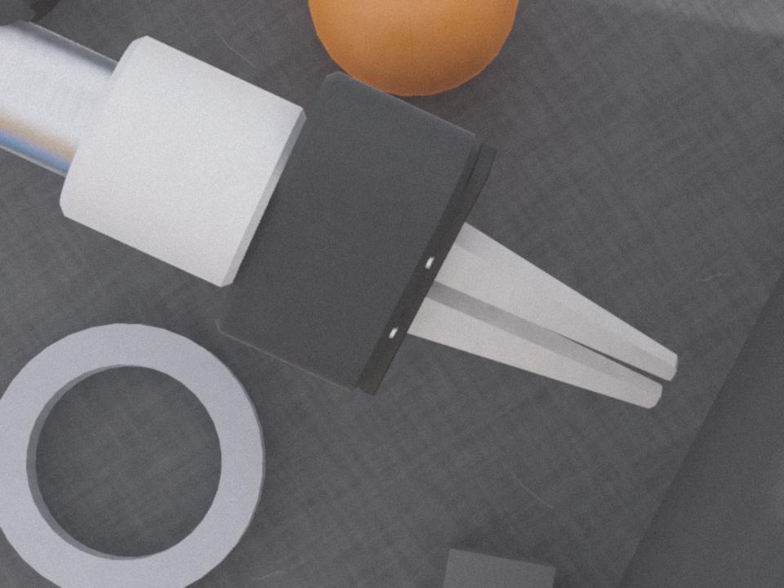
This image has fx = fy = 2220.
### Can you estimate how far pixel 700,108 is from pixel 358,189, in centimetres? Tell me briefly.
In the real scene, pixel 358,189 and pixel 700,108 are separated by 20.1 cm, point to point.

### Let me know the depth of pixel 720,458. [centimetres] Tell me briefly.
Seen from the camera, pixel 720,458 lies at a depth of 79.6 cm.

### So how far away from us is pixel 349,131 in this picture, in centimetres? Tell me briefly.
The distance between the lens and pixel 349,131 is 75.0 cm.

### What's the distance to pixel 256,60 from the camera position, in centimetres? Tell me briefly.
The camera sees pixel 256,60 at a depth of 89.6 cm.

